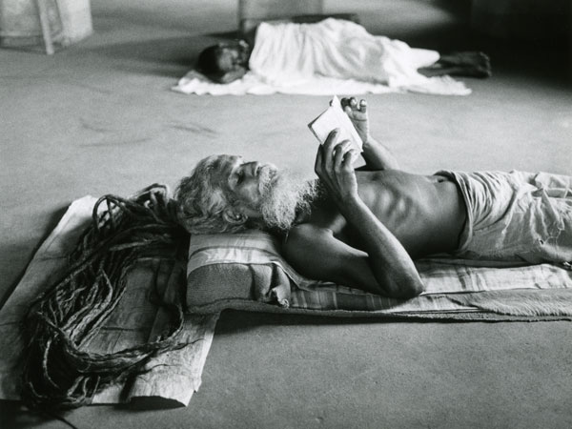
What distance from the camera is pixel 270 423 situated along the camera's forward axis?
72.1 inches

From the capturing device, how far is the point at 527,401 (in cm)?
190

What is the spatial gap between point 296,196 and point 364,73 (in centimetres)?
299

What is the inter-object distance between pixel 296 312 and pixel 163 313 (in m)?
0.51

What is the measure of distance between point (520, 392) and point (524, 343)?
26 centimetres

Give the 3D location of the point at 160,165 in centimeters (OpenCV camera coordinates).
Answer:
(-77, -30, 360)

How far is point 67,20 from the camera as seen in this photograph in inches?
235

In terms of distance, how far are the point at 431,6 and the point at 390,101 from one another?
396 cm

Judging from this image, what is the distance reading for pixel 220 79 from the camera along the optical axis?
4945 mm

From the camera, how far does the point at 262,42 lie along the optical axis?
17.0 feet

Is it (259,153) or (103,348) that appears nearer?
(103,348)

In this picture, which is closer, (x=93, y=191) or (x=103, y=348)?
(x=103, y=348)

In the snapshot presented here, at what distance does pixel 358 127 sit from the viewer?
2.64 metres

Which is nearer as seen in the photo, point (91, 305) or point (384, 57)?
point (91, 305)

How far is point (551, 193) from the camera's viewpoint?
8.41 feet

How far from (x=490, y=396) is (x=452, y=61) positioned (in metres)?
3.75

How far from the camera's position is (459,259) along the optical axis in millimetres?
2490

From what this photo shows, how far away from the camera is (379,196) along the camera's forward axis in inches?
89.7

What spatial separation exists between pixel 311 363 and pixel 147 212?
1.07m

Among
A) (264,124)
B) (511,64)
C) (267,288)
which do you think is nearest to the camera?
(267,288)

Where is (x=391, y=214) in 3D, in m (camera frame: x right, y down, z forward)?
(0.40, 0.00, 2.25)

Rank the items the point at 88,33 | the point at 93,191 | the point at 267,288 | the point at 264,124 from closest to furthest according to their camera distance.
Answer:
1. the point at 267,288
2. the point at 93,191
3. the point at 264,124
4. the point at 88,33

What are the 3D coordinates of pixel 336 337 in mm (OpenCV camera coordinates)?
(186, 455, 2184)
